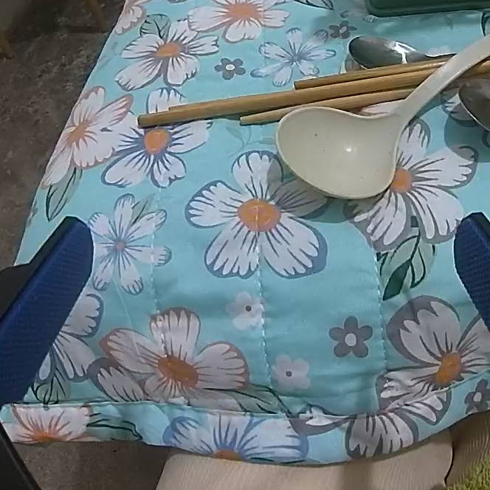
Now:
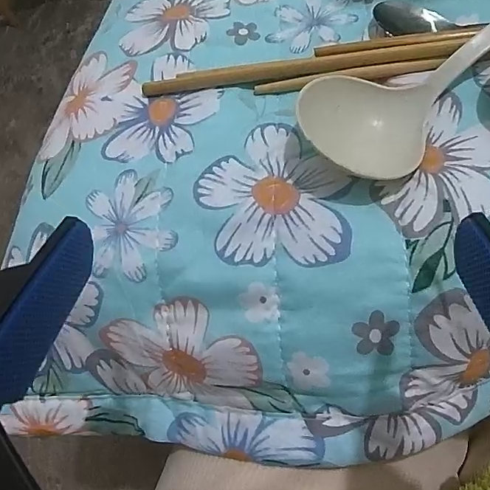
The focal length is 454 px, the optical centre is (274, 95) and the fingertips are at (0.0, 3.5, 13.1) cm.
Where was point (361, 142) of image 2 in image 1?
[337, 166]
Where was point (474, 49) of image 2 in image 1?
[440, 78]
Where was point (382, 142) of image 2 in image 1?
[355, 166]
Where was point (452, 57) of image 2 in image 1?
[420, 86]
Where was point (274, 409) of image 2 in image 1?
[260, 410]
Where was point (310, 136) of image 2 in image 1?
[289, 162]
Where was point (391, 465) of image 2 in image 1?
[373, 463]
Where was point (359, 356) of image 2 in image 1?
[337, 359]
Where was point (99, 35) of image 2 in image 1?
[97, 70]
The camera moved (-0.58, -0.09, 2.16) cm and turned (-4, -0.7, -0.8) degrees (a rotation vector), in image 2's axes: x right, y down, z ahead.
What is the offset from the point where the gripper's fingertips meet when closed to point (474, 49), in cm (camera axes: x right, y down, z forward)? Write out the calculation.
Match in image 1: (440, 78)
Lens distortion: too large to triangulate
Depth ≈ 20.0 cm
Right of the camera ≈ 9.5 cm
Down from the camera ≈ -2.2 cm
Offset = (right, down, depth) − fingertips = (9.5, -2.2, 20.0) − (0.0, 3.5, 13.1) = (9.5, -5.7, 6.9) cm
Between the fingers? no
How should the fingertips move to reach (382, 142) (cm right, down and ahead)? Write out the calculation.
Match in image 1: (355, 166)
Lens distortion: small
Corrected for the turn = (355, 166) rotated by (4, 0.7, 0.8) degrees = (359, 135)
Disparity in x = 359 − 382 = -23 px
Pixels from centre = 359 − 274 = 85 px
Depth = (focal length × move right − pixels from centre × move ahead) / disparity = (454 × (-0.58) − 85 × 2.16) / (-23) = (-263.32 − 183.6) / (-23) = -446.92 / (-23) = 19.4 cm
Right of the camera = (x − centre x) × depth / focal length = (382 − 274) × 19.4 / 454 = 4.6 cm
Down from the camera = (y − centre y) × depth / focal length = (142 − 95) × 19.4 / 454 = 2.0 cm
Offset = (right, down, depth) − fingertips = (4.6, 2.0, 19.4) − (0.0, 3.5, 13.1) = (4.6, -1.5, 6.3) cm
Between the fingers? no
